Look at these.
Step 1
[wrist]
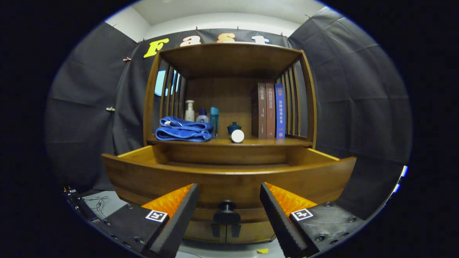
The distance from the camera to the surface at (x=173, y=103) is 55 centimetres.
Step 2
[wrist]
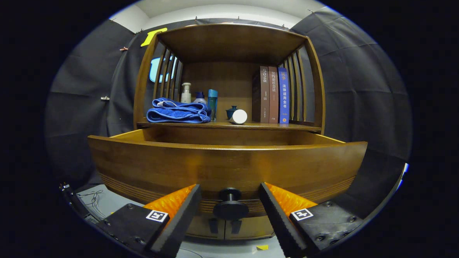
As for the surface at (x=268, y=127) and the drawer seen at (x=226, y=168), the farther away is the surface at (x=268, y=127).
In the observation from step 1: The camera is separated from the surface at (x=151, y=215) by 5 centimetres.
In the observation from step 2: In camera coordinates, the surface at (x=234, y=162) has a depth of 14 centimetres.
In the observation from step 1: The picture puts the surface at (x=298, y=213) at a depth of 6 centimetres.
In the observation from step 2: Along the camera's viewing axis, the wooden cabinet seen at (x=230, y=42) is 41 centimetres out.
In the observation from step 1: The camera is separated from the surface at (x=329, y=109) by 74 centimetres.
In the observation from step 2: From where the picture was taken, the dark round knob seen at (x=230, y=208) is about 11 centimetres away.
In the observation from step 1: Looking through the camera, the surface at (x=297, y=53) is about 35 centimetres away.
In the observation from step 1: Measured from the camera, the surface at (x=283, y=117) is 52 centimetres away.
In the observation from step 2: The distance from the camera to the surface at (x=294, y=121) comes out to 47 centimetres.
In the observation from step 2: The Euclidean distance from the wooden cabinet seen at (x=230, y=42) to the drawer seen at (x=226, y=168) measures 53 centimetres.
